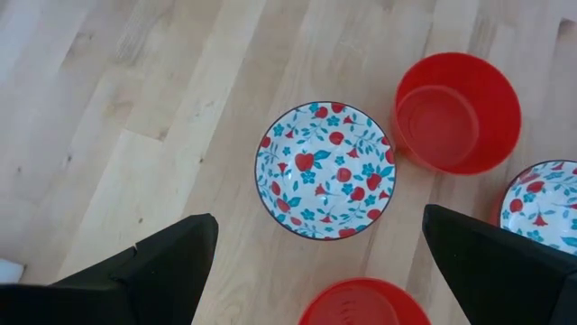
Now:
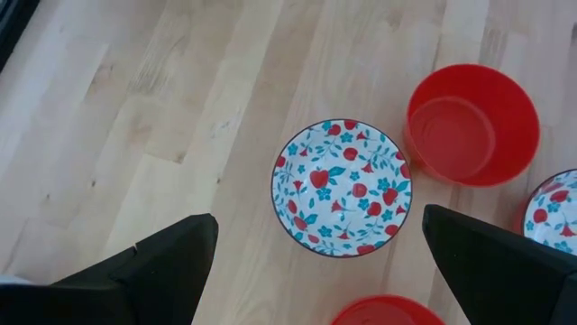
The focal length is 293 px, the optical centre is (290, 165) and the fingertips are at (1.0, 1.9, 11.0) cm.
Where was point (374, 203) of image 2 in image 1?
[357, 188]
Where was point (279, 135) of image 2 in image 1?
[265, 116]
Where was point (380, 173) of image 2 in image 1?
[366, 159]
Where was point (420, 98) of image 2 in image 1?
[408, 85]
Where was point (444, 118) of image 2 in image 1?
[431, 106]
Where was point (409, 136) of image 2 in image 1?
[396, 123]
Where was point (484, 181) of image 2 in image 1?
[466, 169]
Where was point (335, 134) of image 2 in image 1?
[322, 117]
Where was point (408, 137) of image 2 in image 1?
[395, 123]
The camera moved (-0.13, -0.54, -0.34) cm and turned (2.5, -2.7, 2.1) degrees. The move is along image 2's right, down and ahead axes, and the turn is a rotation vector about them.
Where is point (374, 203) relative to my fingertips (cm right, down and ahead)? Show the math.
Match in image 1: (357, 188)
Lens distortion: small
Corrected for the turn = (357, 188) rotated by (-2.5, 2.7, -2.1) degrees = (373, 199)
Parallax in y = 199 - 203 = -4 px, too small to triangulate
Estimated depth ≈ 28.0 cm
Right of the camera = (x - centre x) × depth / focal length = (374 - 290) × 28.0 / 293 = 8.0 cm
Down from the camera = (y - centre y) × depth / focal length = (203 - 165) × 28.0 / 293 = 3.6 cm
From the fingertips = (right, down, depth) - fingertips = (8.0, 3.6, 28.0) - (1.0, 1.9, 11.0) = (7.0, 1.7, 17.0) cm
Would closing now pinch that exact spot? no
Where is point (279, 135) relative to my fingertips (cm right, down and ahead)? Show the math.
Match in image 1: (265, 116)
Lens distortion: small
Corrected for the turn = (265, 116) rotated by (-2.5, 2.7, -2.1) degrees = (277, 130)
Parallax in y = 130 - 135 = -5 px, too small to triangulate
Estimated depth ≈ 31.7 cm
Right of the camera = (x - centre x) × depth / focal length = (279 - 290) × 31.7 / 293 = -1.2 cm
Down from the camera = (y - centre y) × depth / focal length = (135 - 165) × 31.7 / 293 = -3.2 cm
From the fingertips = (right, down, depth) - fingertips = (-1.2, -3.2, 31.7) - (1.0, 1.9, 11.0) = (-2.2, -5.1, 20.7) cm
Would closing now pinch that exact spot? no
